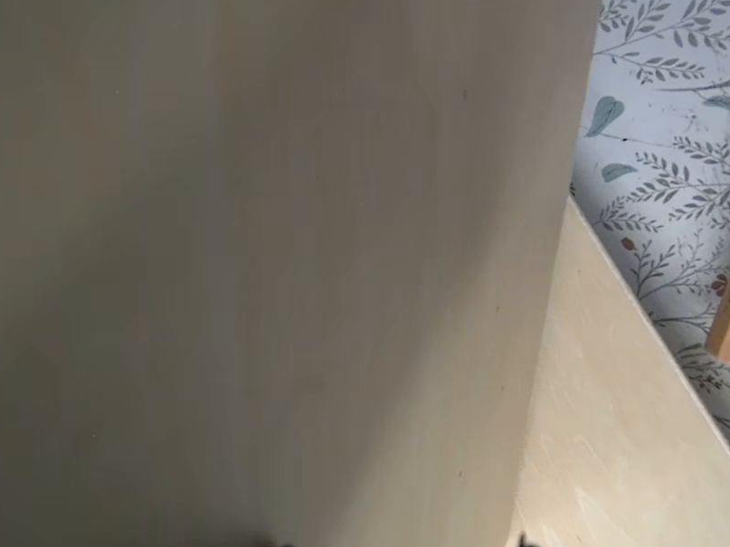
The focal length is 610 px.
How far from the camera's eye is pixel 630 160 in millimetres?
406

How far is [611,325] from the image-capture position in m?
0.359

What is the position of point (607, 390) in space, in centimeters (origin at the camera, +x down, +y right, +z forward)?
(6.5, 14.6, 36.0)

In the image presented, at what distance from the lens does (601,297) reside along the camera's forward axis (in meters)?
0.362

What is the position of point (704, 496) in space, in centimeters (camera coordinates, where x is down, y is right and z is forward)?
(11.6, 19.0, 33.2)

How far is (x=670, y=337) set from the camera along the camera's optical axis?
39.0 cm

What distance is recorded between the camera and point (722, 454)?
328mm

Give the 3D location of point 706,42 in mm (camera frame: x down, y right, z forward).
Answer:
(-145, 230, 384)

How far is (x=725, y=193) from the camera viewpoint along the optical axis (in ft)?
1.233

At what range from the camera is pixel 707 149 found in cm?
38.2

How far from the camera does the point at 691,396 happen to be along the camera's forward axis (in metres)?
0.336

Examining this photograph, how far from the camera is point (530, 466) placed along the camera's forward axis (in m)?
0.384
